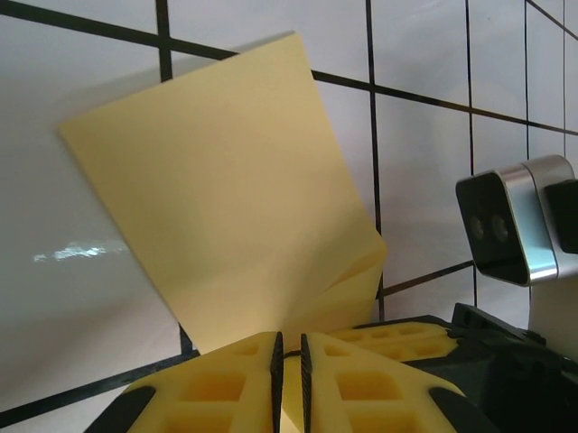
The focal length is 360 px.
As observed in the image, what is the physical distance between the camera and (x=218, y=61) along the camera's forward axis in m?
0.12

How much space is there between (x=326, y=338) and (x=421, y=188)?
0.14 metres

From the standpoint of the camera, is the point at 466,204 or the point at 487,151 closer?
the point at 466,204

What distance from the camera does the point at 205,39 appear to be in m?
0.12

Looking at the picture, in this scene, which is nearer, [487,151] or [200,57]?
[200,57]

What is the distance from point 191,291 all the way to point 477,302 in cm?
20.4

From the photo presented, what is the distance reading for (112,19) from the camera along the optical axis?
10.0cm

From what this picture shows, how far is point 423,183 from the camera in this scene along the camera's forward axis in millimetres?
197

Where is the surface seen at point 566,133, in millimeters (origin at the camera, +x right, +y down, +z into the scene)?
(282, -86, 357)

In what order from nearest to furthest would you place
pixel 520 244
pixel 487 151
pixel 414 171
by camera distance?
pixel 520 244
pixel 414 171
pixel 487 151

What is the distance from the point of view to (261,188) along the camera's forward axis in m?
0.13

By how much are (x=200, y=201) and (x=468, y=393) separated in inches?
3.97

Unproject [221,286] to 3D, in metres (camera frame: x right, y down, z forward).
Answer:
(-0.023, 0.023, 0.123)

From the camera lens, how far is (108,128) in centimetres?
10.0

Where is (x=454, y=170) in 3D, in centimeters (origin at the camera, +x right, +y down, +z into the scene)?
(10.3, -2.9, 21.9)

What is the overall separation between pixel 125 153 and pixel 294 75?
7.3cm

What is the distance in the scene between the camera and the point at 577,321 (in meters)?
0.12

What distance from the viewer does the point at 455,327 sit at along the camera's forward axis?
0.14m

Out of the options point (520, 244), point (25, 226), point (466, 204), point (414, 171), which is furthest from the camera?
point (414, 171)

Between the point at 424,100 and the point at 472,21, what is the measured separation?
0.280 ft

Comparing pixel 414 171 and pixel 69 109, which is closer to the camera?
pixel 69 109

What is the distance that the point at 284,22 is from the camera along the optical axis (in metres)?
0.14

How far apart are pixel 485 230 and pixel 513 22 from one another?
230mm
